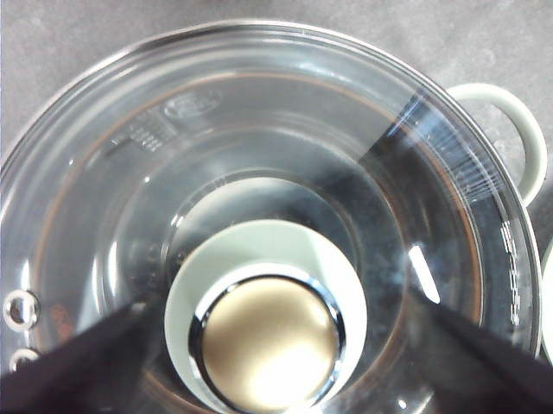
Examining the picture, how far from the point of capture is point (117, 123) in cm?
17.7

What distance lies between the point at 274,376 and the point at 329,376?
0.02 metres

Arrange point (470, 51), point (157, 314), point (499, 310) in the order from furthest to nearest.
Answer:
point (470, 51), point (499, 310), point (157, 314)

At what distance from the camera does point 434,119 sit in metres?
0.18

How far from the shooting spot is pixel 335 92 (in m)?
0.19

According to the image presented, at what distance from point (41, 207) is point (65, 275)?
1.43 inches

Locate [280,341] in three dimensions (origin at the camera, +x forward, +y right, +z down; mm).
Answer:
(112, -2, 38)

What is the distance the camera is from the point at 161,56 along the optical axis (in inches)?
6.52

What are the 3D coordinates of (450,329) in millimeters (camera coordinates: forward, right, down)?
(98, 41, 31)

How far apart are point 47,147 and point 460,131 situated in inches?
7.04

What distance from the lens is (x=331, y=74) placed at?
0.589 feet

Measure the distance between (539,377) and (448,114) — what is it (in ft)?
0.41

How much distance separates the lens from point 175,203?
24.6 centimetres

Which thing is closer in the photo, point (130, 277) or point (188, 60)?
point (188, 60)

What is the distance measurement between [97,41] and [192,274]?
0.831 ft

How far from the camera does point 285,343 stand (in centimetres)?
11.2

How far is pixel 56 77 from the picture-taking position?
0.30 metres

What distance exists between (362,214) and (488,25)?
7.81 inches

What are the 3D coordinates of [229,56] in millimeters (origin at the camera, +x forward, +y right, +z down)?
(173, -25, -66)

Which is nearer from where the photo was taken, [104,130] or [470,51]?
[104,130]

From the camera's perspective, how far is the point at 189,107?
192 millimetres

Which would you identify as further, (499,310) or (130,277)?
(130,277)

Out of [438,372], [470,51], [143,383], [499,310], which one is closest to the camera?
[438,372]
